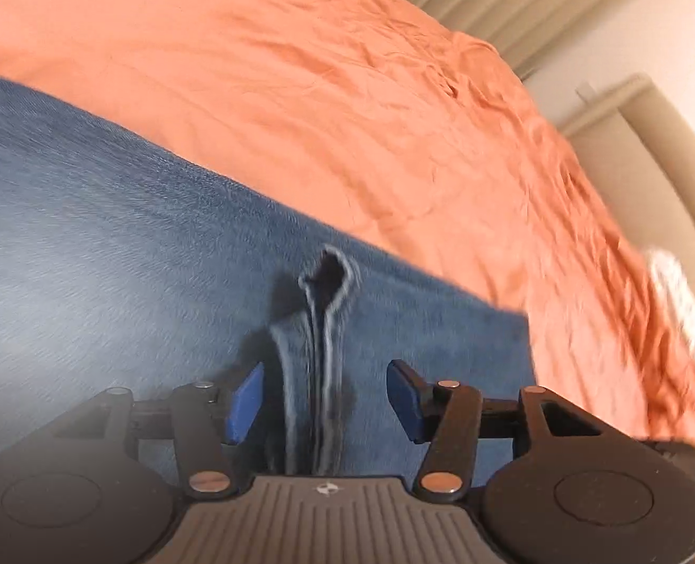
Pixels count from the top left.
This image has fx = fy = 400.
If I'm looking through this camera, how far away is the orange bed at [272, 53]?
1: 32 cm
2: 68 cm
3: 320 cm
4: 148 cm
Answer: 1
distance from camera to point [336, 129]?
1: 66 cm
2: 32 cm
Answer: 2
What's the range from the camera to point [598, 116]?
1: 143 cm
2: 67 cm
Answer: 1
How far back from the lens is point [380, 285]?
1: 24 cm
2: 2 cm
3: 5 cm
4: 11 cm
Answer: 1
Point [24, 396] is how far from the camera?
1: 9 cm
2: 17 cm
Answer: 1
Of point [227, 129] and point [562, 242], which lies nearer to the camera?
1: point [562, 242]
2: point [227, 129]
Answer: 2
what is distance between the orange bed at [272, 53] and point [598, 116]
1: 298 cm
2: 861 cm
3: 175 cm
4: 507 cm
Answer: 3
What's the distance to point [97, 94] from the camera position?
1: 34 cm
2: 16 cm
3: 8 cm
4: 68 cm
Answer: 2
